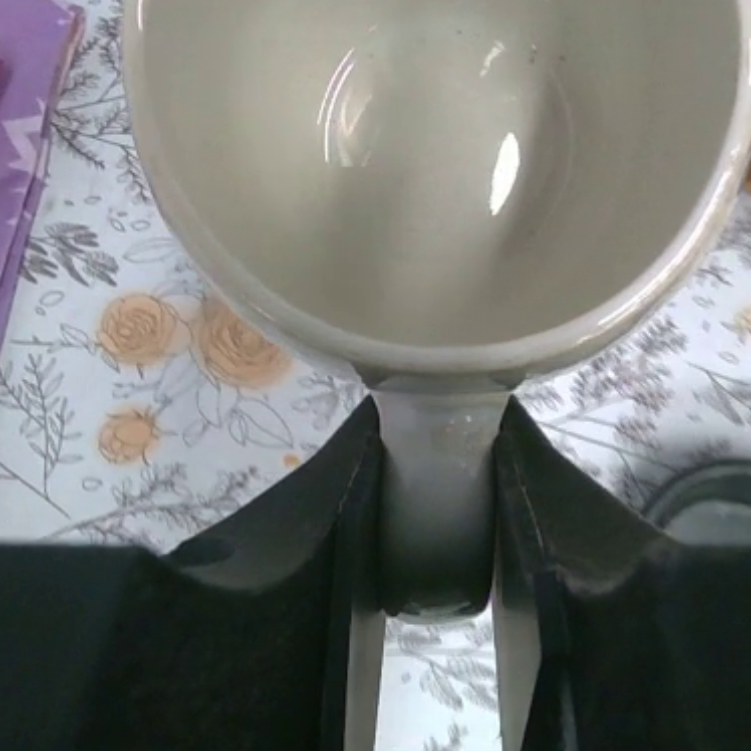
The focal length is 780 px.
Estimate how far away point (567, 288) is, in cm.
11.9
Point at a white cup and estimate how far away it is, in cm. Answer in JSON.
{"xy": [446, 55], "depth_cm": 14.3}
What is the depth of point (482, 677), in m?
0.271
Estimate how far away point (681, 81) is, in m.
0.112
